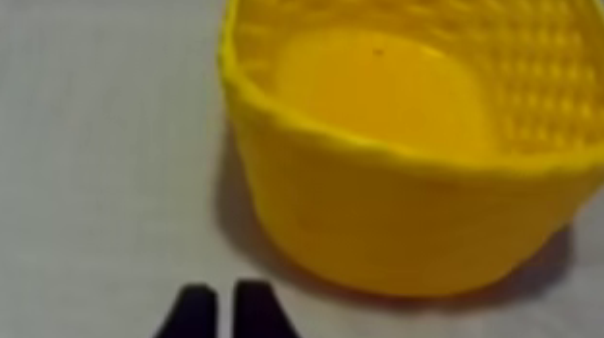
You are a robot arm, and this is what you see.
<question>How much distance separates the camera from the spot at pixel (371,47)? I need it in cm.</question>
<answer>I'd estimate 45.0cm.</answer>
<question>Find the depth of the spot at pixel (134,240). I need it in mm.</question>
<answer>About 331mm.</answer>
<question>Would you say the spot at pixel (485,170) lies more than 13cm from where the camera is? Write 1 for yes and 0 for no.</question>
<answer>1</answer>
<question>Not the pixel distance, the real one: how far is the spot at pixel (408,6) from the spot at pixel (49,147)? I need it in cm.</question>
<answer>Best guess: 22.9cm.</answer>
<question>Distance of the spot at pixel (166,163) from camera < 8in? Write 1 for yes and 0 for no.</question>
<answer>0</answer>
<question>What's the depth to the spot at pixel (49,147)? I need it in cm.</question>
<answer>35.8cm, roughly.</answer>
